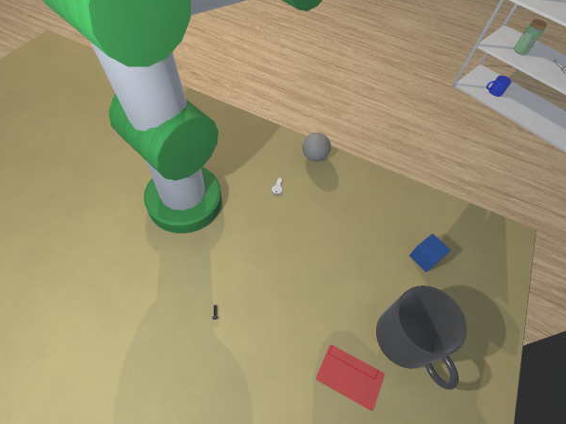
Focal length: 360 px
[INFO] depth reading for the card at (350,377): 512 millimeters
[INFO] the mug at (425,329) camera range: 553 millimeters
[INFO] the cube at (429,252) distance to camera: 585 millimeters
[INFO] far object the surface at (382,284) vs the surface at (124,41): the surface at (382,284)
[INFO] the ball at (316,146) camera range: 677 millimeters
